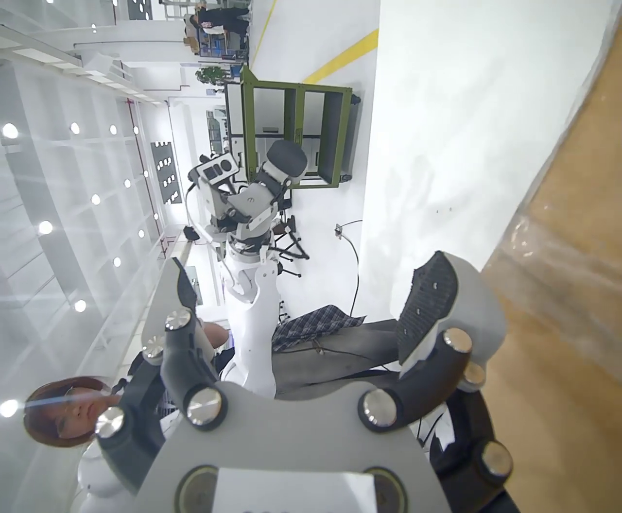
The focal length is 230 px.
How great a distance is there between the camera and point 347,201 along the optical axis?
1.898 metres

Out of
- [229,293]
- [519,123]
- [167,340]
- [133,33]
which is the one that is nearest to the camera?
[167,340]

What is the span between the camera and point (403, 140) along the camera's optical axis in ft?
1.208

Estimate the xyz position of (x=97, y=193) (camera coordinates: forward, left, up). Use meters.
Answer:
(4.456, 4.008, 1.117)

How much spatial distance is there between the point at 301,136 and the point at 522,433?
159.7 centimetres

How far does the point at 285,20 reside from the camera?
252.2cm

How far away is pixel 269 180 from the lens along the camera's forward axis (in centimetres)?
30.6

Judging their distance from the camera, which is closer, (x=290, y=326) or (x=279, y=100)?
(x=290, y=326)

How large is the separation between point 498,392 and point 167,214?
6.886 meters

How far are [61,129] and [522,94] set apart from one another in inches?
232.72

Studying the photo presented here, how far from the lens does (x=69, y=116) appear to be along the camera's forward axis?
12.650ft

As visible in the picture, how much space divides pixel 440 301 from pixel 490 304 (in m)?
0.016

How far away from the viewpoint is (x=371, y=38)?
1326mm

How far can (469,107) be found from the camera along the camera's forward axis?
0.854 feet

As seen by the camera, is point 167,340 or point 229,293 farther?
point 229,293

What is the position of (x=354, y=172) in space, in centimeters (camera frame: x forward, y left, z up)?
(175.9, -40.9, 58.8)

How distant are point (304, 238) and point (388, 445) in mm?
3018

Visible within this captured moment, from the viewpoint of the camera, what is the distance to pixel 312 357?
0.755 m

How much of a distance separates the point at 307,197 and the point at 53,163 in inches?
170.23

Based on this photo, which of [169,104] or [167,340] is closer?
[167,340]

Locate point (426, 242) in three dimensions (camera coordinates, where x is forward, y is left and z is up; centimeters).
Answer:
(35.6, -19.8, 1.2)

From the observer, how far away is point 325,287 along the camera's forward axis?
100.66 inches

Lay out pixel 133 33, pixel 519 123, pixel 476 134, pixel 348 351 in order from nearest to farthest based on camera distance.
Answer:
pixel 519 123 → pixel 476 134 → pixel 348 351 → pixel 133 33
